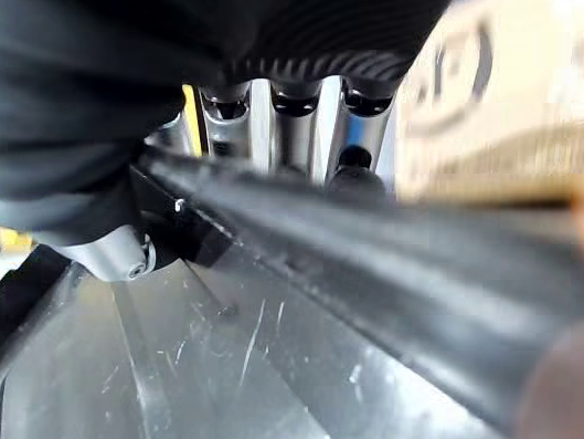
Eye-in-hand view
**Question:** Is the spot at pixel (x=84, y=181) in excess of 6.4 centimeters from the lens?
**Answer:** yes

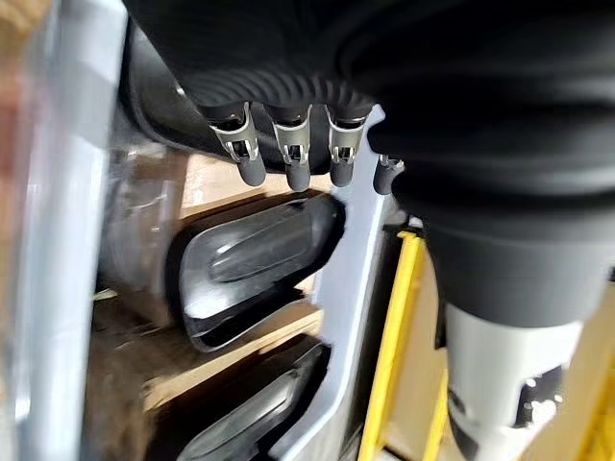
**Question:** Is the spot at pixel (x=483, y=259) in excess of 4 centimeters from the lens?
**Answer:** yes

